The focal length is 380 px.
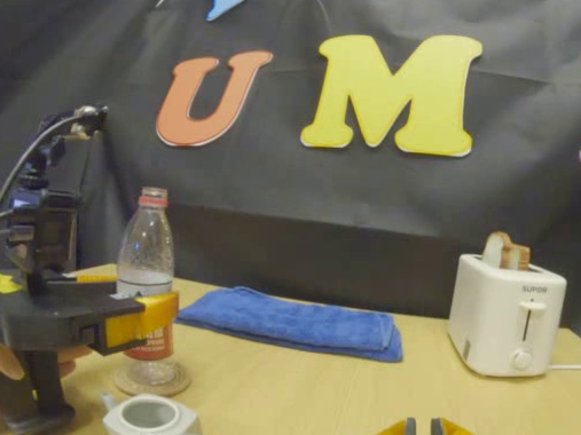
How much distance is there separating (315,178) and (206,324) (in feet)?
1.267

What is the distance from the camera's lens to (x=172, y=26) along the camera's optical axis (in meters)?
1.058

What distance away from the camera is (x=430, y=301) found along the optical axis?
0.670 m

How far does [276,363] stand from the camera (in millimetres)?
469

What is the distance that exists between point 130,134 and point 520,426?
3.872 feet

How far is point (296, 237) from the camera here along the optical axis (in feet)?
2.507

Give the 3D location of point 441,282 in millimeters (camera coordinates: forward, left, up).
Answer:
(655, -287, -141)

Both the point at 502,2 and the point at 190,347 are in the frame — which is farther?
the point at 502,2

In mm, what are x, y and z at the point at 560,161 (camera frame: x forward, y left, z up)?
(531, -472, 132)

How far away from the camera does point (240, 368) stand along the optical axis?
44.9 cm

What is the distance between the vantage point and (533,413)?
28.9 centimetres

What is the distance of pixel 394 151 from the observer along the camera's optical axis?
27.57 inches

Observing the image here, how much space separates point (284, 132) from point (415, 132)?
283 millimetres

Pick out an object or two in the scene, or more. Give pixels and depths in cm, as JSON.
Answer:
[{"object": "folded blue cloth", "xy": [292, 323], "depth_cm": 57.3}, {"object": "bottle", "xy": [146, 240], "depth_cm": 35.1}, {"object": "white toaster", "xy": [507, 326], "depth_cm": 38.9}]

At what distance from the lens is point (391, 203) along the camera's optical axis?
0.690m

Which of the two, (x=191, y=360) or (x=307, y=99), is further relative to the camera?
(x=307, y=99)

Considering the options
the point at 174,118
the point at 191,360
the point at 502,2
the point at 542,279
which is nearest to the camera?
the point at 542,279

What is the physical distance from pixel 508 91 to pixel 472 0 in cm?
31.1
